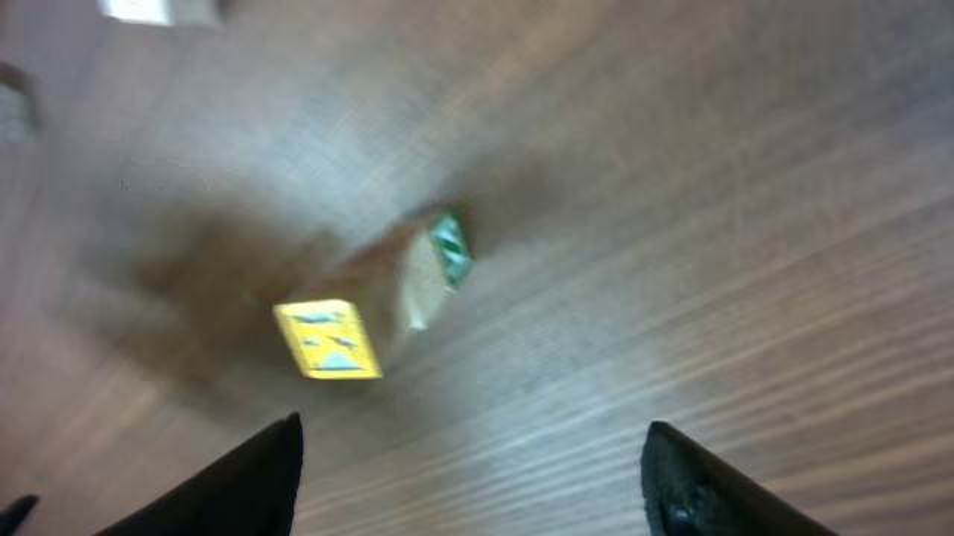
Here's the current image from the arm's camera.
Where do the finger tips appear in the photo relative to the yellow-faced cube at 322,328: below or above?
In the photo, the finger tips are below the yellow-faced cube at 322,328.
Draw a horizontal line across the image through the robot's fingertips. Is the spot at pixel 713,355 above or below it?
The spot at pixel 713,355 appears above the robot's fingertips in the image.
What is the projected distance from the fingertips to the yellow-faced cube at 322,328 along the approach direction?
That'd be 6.2 centimeters.
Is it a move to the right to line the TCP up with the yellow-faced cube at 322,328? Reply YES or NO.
NO
